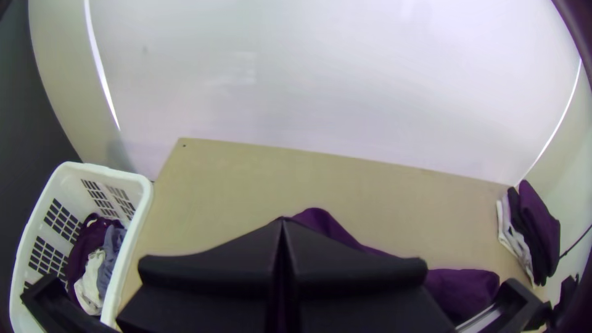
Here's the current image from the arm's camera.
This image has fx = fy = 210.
### camera to the white basket @ [145, 203] distance pls
0.312m.

### What's the camera's distance to the surface at [144, 227]?
0.295m.

### So which is further, the surface at [361, 16] or the surface at [304, 98]?
The surface at [304, 98].

### What's the camera's distance to the surface at [212, 19]?
0.352m.

### Give me the depth of the surface at [364, 245].
0.312m.

### In this picture, how far from the camera is the surface at [311, 98]?
0.484m.

### i need the depth for the surface at [352, 231]
0.328m.

